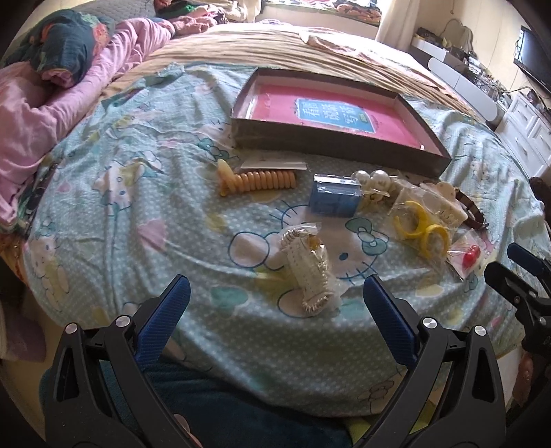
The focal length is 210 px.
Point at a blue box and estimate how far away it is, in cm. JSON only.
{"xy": [335, 195], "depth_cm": 17.0}
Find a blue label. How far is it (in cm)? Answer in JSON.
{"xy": [330, 112], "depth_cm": 29.6}
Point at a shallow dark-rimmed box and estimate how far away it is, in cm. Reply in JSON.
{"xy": [307, 112], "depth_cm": 28.9}
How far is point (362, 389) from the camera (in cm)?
13.0
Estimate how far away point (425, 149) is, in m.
0.271
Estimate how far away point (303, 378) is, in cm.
13.0
